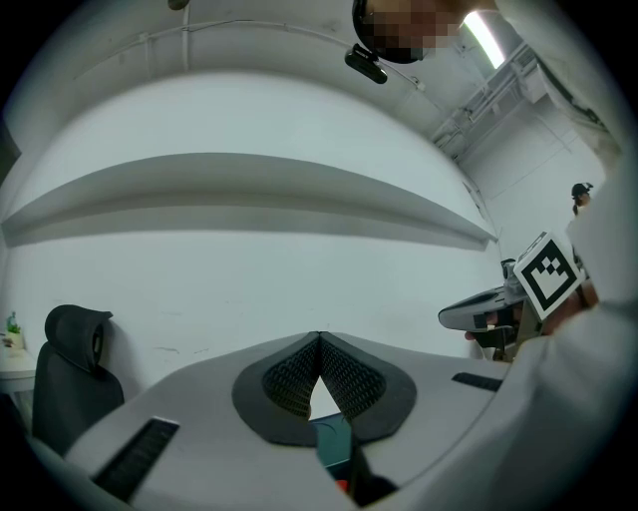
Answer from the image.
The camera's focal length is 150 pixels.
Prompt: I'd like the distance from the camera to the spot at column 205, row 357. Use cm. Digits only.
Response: 29.4

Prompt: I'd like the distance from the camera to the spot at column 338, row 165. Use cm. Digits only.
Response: 44.1

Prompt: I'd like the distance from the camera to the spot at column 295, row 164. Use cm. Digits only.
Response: 40.7

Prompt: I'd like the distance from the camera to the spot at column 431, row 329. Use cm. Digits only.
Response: 56.3

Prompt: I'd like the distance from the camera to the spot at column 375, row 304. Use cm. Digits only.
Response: 50.7

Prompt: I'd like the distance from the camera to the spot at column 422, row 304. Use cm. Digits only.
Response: 58.8

